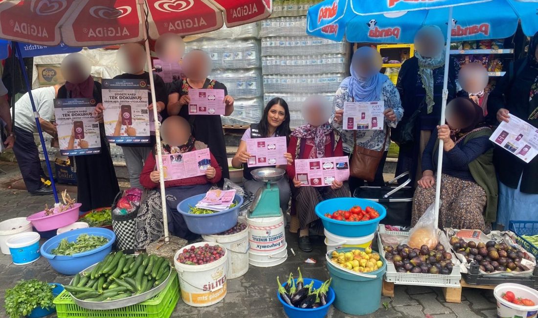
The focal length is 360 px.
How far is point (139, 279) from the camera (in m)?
2.883
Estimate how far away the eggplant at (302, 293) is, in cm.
285.4
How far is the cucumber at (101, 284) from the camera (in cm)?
285.5
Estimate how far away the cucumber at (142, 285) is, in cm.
283.6
